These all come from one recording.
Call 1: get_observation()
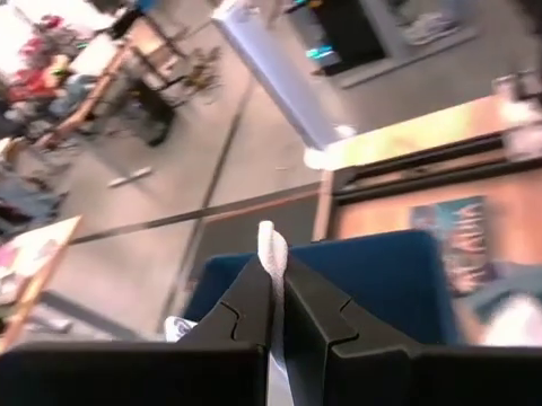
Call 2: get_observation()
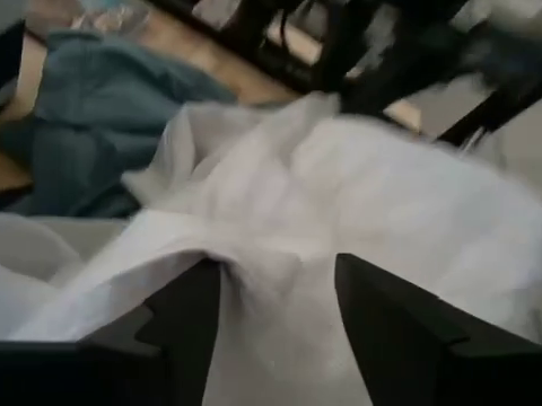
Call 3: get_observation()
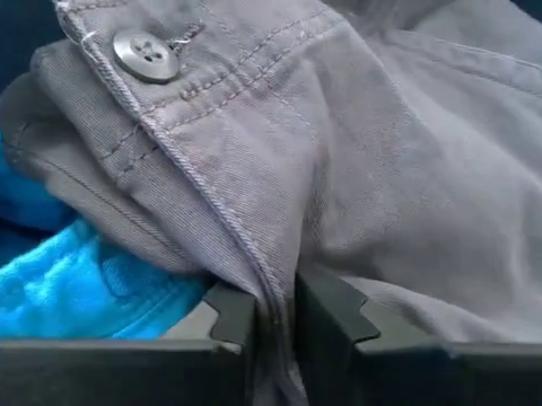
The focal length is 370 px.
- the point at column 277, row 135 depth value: 0.10 meters
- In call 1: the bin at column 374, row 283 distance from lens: 0.37 meters
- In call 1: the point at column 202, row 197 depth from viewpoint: 2.54 meters
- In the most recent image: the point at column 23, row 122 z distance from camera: 0.10 meters
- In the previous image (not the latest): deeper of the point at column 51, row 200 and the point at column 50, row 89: The point at column 50, row 89
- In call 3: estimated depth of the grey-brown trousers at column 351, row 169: 0.13 meters
